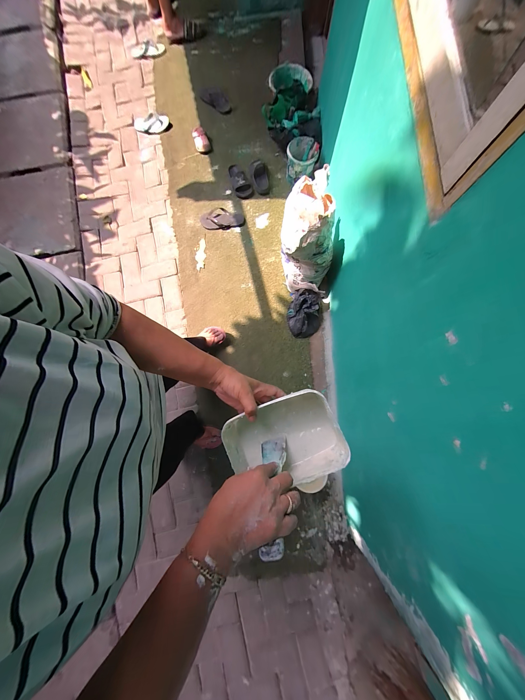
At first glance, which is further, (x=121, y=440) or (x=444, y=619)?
(x=444, y=619)

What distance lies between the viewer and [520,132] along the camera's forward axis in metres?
0.32

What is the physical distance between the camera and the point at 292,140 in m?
1.29

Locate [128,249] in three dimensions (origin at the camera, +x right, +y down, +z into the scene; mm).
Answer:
(-846, -637, 1429)

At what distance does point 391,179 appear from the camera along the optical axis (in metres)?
0.65

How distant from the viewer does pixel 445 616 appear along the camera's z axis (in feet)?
1.51

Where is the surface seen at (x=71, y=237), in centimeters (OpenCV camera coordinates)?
(-122.8, -72.6, 145.5)

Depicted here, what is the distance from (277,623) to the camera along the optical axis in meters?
1.02

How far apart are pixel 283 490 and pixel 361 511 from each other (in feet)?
2.50

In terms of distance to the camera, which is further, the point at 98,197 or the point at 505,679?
the point at 98,197

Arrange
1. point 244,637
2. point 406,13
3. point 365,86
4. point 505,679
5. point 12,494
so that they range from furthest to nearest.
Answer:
point 244,637, point 365,86, point 406,13, point 505,679, point 12,494

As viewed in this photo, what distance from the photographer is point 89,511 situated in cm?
19.8

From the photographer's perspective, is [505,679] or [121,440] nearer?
[121,440]

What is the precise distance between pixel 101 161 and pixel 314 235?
72.80 inches

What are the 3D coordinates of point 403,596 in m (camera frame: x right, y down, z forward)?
(0.369, 0.644, 0.591)

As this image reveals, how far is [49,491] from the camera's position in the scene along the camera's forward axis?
0.583 ft

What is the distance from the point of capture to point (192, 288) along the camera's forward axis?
1306mm

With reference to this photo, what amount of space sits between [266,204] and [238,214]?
187 millimetres

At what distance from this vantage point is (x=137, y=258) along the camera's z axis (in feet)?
4.62

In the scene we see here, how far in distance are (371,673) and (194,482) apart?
1.07m

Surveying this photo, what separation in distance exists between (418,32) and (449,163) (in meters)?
0.36

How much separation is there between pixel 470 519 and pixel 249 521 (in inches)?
19.56

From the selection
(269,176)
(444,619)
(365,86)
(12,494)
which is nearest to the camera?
(12,494)
